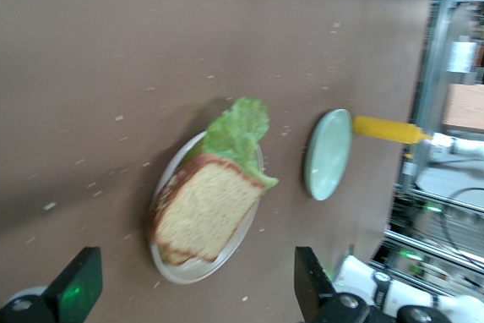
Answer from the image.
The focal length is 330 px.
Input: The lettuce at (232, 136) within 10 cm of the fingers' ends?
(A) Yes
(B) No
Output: B
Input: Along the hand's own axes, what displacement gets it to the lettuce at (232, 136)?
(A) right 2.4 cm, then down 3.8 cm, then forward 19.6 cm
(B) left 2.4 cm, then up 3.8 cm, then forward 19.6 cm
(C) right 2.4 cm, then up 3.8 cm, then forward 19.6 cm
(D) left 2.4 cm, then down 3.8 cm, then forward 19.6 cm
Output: C
